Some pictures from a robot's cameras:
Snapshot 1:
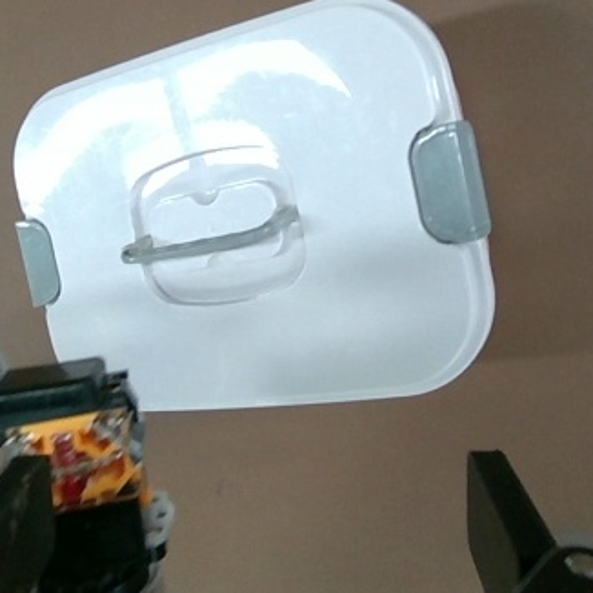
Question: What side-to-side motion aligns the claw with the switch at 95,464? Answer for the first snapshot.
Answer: Left 2.5 inches

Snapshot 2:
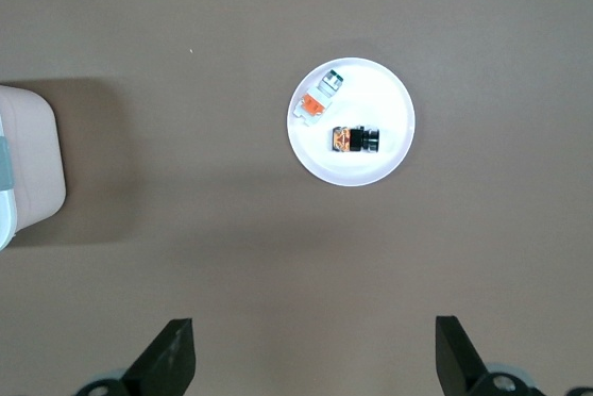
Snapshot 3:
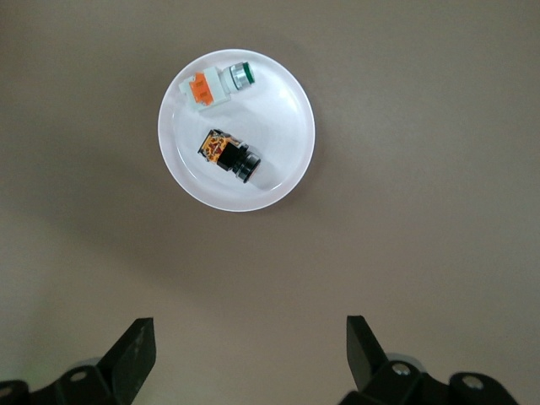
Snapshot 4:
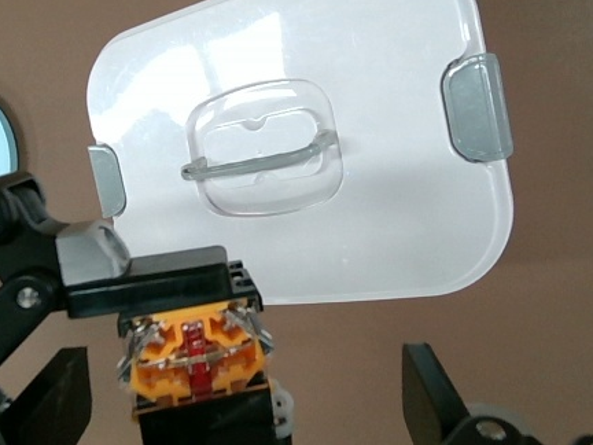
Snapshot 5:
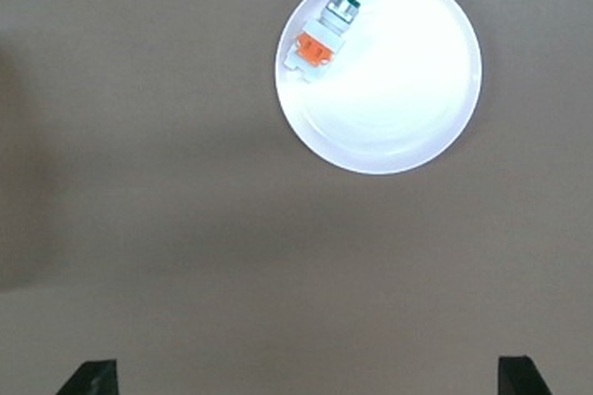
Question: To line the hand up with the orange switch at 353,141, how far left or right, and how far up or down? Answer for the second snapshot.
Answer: Right 1.3 inches, up 2.3 inches

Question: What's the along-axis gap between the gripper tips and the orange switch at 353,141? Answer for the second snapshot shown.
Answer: 17.1 inches

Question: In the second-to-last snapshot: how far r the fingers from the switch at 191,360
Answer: 0.7 inches

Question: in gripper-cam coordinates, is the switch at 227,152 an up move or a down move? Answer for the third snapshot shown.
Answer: Up

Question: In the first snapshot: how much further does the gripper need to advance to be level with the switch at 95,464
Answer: 3.2 inches

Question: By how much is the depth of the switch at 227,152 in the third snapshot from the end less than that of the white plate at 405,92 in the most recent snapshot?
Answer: 8.5 inches

